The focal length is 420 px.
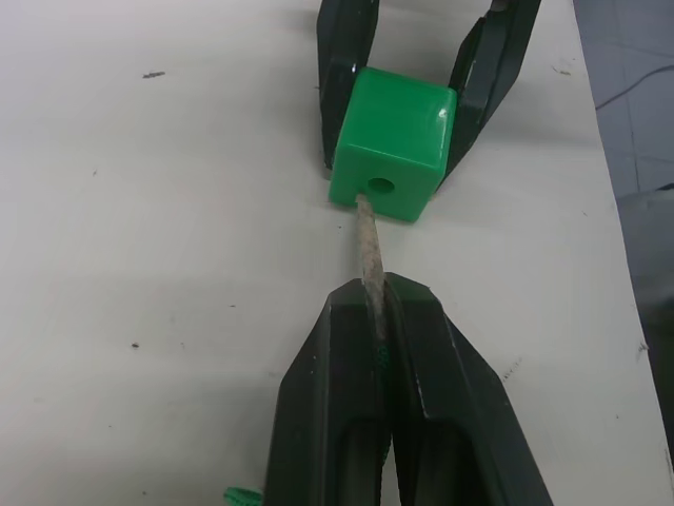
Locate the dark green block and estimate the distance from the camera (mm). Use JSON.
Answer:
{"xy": [393, 142], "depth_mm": 111}

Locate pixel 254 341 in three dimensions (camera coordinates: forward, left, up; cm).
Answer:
(10.9, 2.2, -2.3)

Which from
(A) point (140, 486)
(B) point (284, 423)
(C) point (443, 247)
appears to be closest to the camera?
(B) point (284, 423)

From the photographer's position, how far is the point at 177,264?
0.385ft

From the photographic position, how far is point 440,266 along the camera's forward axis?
12.3 cm

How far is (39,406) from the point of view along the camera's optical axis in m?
0.099

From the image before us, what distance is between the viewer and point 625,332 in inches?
4.66

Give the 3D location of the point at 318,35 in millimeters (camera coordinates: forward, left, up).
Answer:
(125, 6, 66)

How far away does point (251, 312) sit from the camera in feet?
0.368

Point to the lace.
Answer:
(369, 248)

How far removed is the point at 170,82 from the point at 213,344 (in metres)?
0.099

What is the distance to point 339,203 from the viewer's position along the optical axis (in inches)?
5.07

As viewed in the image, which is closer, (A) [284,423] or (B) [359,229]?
(A) [284,423]

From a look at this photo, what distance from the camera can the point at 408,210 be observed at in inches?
4.94

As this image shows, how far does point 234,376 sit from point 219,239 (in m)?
0.040

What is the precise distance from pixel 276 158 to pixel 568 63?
133 mm

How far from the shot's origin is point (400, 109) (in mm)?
114

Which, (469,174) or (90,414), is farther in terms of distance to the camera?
(469,174)

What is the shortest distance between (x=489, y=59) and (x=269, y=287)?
9.0cm
